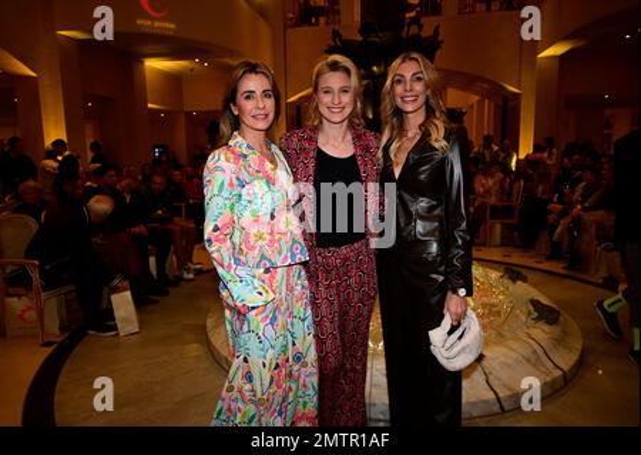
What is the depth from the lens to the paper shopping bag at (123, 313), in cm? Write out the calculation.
Edge pixels: (120, 291), (129, 335)
True size parallel to the image plane: about 33.5 cm
Apparent size = sqrt((129 - 120)^2 + (335 - 291)^2) = 45 px
Focal length: about 480 px
Distance = focal length * true size / apparent size = 480 * 33.5 / 45 = 357.3 cm
